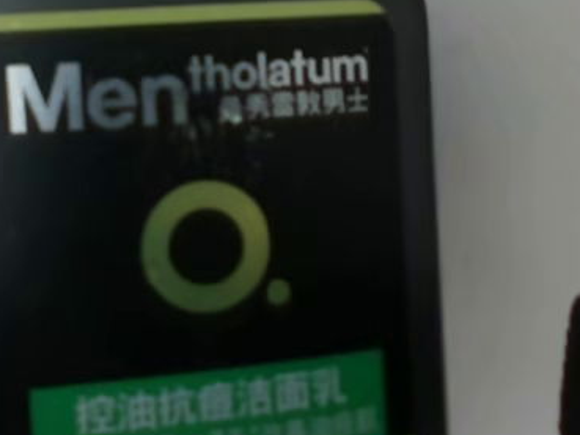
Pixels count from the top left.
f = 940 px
[INFO] shift to point the gripper at the bottle (metres; positive means right and up): (-0.003, +0.030)
